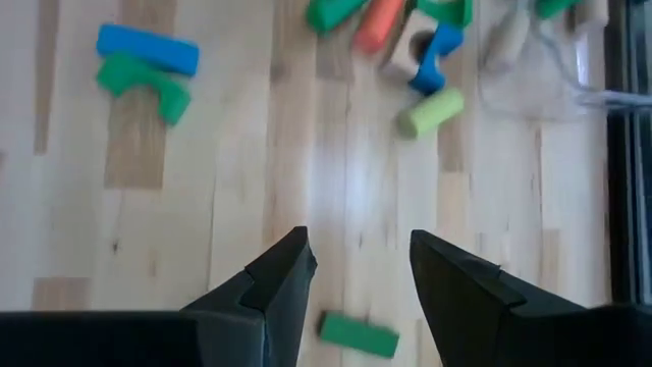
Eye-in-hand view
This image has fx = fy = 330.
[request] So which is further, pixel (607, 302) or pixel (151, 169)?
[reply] pixel (607, 302)
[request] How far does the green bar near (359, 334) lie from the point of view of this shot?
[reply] 29.9 cm
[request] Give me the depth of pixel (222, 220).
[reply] 29.5 cm
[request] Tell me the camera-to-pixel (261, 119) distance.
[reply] 30.9 cm
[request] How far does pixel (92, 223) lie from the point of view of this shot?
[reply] 27.2 cm
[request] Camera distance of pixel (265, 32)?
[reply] 31.6 cm
